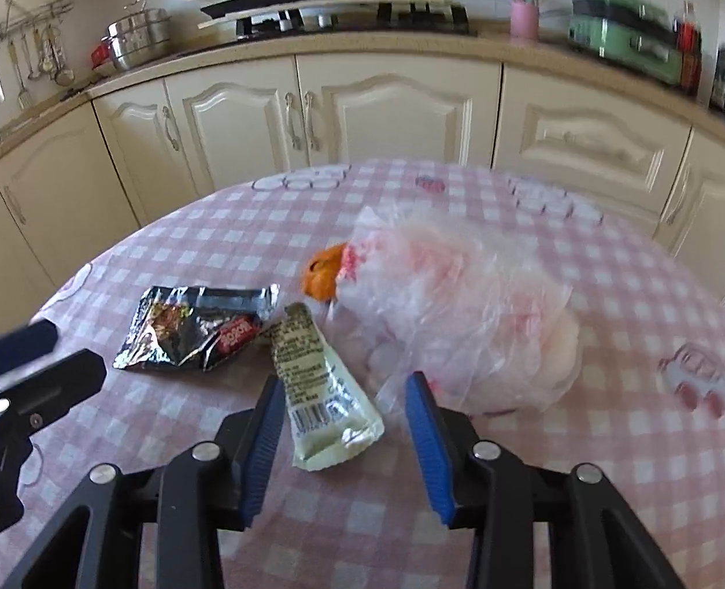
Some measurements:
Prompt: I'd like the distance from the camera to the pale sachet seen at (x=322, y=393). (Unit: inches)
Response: 5.4 in.

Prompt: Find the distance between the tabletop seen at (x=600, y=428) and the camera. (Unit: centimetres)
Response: 12.5 cm.

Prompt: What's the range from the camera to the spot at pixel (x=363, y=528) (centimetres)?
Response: 10.8 cm.

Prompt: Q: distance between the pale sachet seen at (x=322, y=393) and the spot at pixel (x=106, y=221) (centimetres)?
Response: 133.0 cm.

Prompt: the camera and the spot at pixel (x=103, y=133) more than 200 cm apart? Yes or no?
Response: No.

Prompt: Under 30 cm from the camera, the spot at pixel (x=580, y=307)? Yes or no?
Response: Yes.

